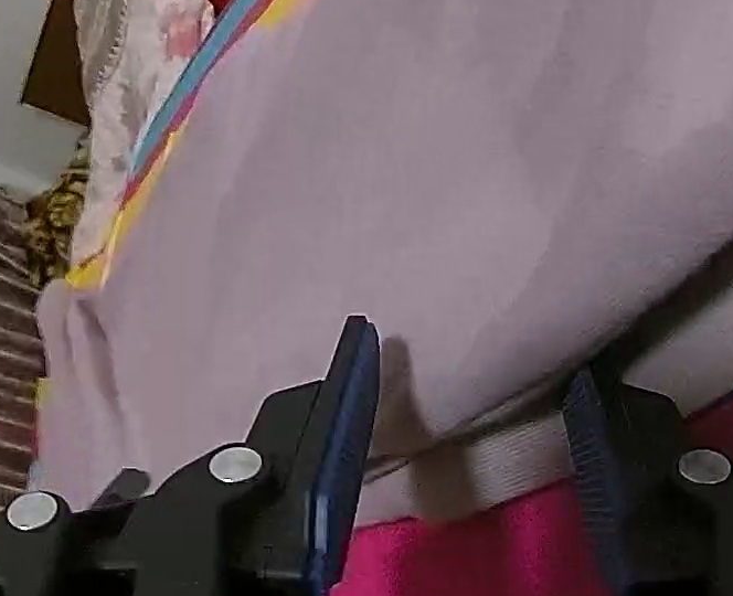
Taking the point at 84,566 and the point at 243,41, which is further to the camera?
the point at 243,41

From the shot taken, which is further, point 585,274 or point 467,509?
point 467,509

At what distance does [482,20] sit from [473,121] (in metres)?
0.027

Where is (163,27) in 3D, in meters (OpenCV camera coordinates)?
(-0.426, -0.526, 1.262)

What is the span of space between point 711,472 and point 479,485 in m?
0.071

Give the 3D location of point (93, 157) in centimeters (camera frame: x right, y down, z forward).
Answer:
(-75.2, -35.1, 172.6)

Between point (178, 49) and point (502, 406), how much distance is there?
4.243 ft

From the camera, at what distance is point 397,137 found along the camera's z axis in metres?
0.188

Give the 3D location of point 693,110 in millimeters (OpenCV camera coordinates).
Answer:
(45, -25, 84)

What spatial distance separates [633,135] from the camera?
9.3 cm

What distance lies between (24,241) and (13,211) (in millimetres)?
151

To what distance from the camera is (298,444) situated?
0.094m

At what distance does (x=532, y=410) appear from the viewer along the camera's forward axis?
0.427ft

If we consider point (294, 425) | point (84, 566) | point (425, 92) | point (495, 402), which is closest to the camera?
point (84, 566)

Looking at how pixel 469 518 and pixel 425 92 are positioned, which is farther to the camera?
pixel 425 92

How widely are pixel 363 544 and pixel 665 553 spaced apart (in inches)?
5.11

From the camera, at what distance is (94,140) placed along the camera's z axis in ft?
5.615

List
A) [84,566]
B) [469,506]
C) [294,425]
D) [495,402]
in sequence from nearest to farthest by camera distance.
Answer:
[84,566] < [294,425] < [495,402] < [469,506]

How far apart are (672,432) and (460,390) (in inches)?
1.87

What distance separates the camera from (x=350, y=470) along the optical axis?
0.097 m

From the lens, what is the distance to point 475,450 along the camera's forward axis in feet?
0.465

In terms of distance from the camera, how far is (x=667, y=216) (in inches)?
3.48

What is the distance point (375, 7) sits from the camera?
0.658ft
